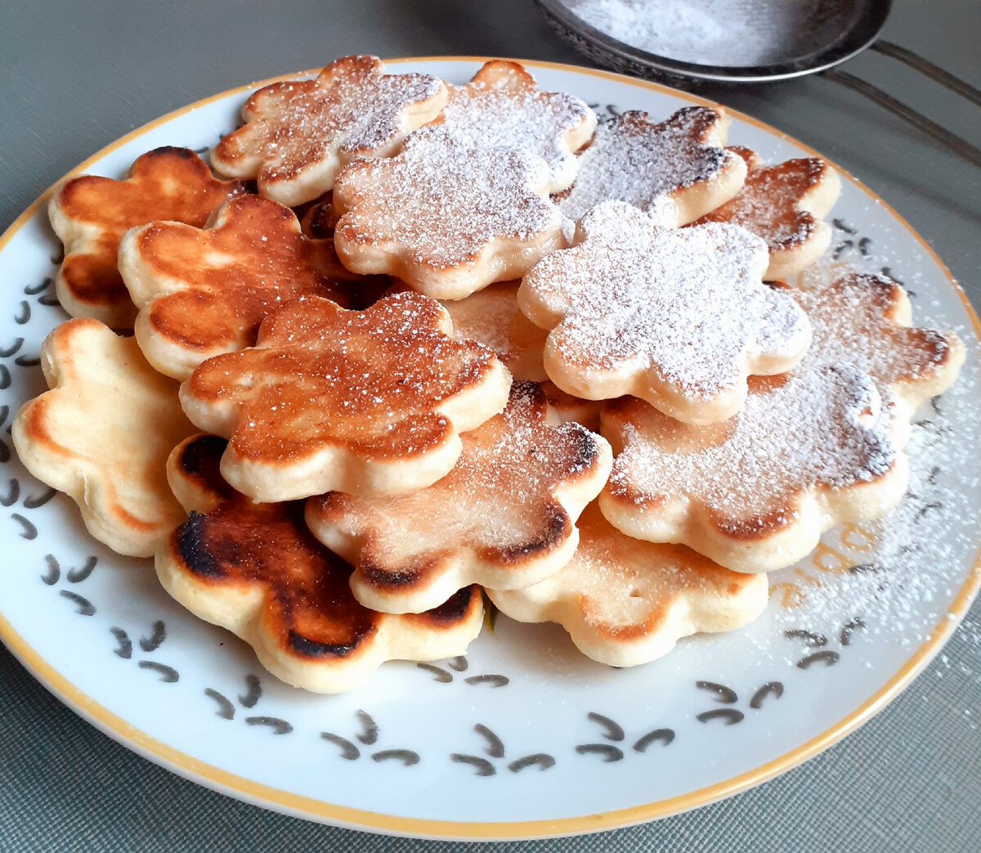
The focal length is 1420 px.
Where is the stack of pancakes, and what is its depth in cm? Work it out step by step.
Pixel: (466, 372)
Edge pixels: (47, 365), (953, 379)
Apparent size = √((953 - 47)² + (379 - 365)²) = 906 px
Actual size ≈ 23.0 cm
Distance = focal length · actual size / apparent size = 1420 · 23.0 / 906 = 36.0 cm
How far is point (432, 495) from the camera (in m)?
0.342
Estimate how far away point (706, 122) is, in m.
0.427
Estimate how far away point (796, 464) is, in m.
0.351
